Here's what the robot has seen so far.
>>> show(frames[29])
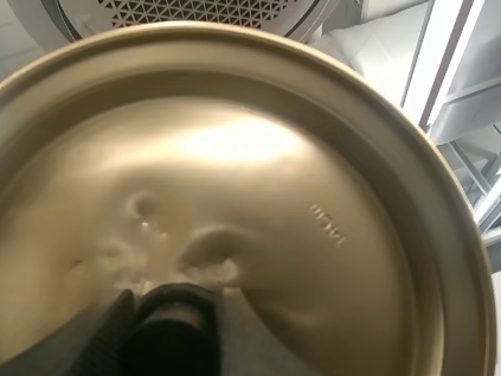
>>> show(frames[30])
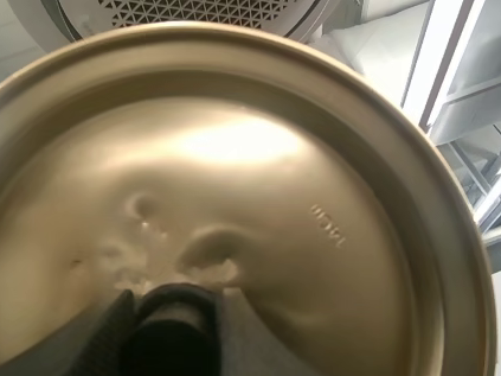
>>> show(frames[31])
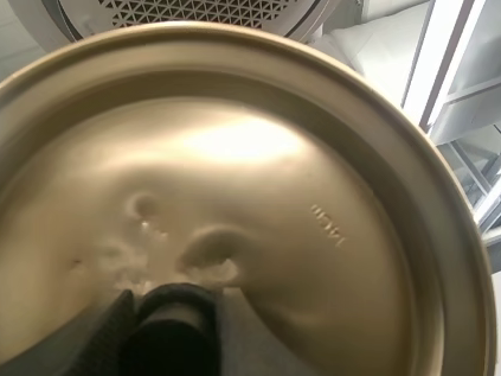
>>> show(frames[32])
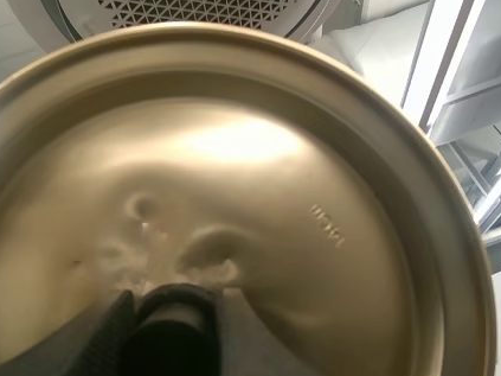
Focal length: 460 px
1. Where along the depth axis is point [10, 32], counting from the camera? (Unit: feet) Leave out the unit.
7.0
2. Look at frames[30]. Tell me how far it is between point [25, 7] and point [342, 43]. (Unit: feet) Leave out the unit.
7.6
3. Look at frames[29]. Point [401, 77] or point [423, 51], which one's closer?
point [423, 51]
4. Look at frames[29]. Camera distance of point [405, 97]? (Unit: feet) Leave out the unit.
7.4
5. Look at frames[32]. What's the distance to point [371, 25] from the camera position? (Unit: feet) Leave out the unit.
8.4
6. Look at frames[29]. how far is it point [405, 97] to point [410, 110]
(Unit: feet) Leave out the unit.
0.4
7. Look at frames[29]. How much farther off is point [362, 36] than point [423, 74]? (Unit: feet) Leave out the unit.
1.3
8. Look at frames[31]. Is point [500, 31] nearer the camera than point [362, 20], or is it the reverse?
point [500, 31]
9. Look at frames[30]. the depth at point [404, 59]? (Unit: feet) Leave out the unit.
7.9
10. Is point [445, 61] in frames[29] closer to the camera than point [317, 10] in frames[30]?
No
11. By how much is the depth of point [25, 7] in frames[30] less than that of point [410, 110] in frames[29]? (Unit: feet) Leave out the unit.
6.5
